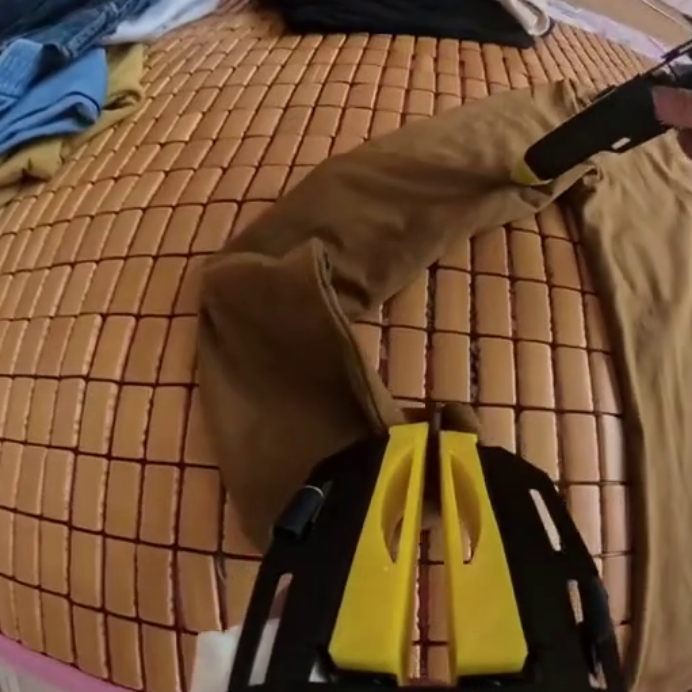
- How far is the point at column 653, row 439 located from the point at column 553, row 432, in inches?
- approx. 2.9 in
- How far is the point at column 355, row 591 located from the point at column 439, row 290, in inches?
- approx. 6.9 in
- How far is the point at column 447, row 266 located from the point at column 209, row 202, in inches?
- approx. 6.3 in
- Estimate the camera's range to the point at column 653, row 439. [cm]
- approx. 17.1 cm
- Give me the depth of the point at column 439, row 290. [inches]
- approx. 8.3 in
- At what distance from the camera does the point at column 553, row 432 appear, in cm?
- approx. 17.5 cm
